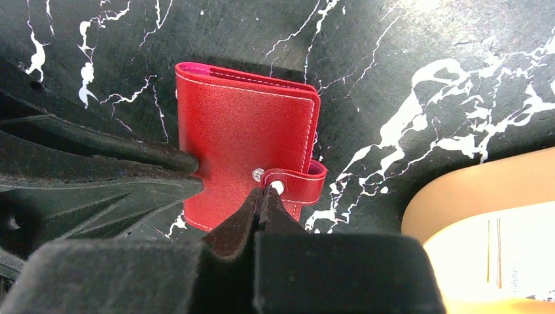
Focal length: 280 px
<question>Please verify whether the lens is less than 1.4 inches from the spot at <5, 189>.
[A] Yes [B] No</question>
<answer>B</answer>
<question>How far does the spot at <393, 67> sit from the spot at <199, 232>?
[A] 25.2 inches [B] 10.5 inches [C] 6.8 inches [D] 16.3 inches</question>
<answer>C</answer>
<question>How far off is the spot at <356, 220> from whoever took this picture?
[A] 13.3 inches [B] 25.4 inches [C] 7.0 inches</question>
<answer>C</answer>
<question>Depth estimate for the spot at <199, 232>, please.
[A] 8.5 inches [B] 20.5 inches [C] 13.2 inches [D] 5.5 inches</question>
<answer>A</answer>
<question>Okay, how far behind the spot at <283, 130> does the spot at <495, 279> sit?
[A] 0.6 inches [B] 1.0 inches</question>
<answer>B</answer>
